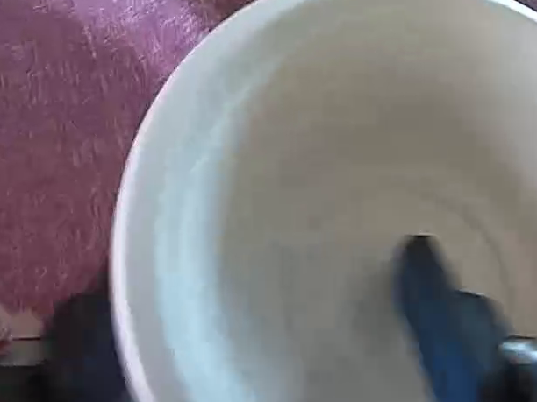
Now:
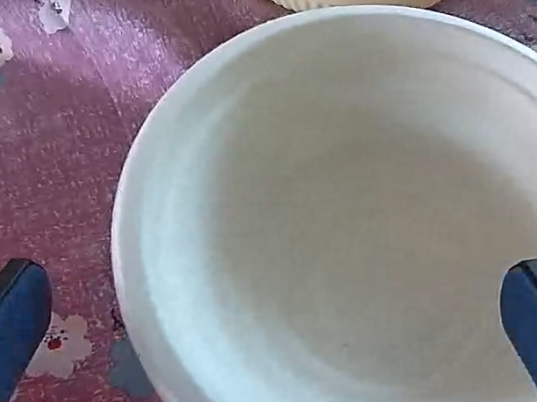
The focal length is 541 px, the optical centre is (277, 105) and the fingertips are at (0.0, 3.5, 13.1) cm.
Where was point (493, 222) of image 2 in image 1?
[517, 234]
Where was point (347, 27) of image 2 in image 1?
out of view
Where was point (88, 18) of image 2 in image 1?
out of view
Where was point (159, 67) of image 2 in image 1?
[155, 7]
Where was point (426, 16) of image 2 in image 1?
[504, 5]
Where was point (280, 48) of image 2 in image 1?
[331, 13]
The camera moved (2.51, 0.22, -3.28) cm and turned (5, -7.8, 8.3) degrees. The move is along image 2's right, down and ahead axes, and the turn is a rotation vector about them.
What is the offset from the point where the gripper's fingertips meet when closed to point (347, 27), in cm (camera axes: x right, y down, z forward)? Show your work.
In image 1: out of view, so can't triangulate
Estimated depth: about 14.6 cm
Right of the camera = (x - centre x) * depth / focal length = (347 - 277) * 14.6 / 541 = 1.9 cm
Down from the camera = (y - centre y) * depth / focal length = (27 - 105) * 14.6 / 541 = -2.1 cm
From the fingertips = (right, down, depth) - fingertips = (1.9, -2.1, 14.6) - (0.0, 3.5, 13.1) = (1.9, -5.6, 1.5) cm
Between the fingers? no
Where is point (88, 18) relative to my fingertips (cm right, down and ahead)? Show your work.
In image 1: out of view, so can't triangulate
Estimated depth: about 21.4 cm
Right of the camera: about -7.9 cm
Down from the camera: about -3.6 cm
From the fingertips = (right, down, depth) - fingertips = (-7.9, -3.6, 21.4) - (0.0, 3.5, 13.1) = (-7.9, -7.1, 8.3) cm
Between the fingers? no
